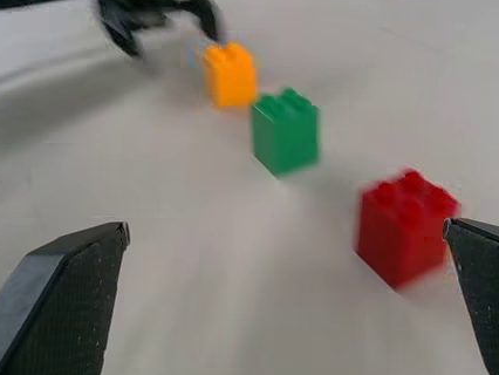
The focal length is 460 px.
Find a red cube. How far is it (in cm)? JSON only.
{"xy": [407, 225], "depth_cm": 20.0}
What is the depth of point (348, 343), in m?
0.20
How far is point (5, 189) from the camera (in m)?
0.32
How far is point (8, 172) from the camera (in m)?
0.33
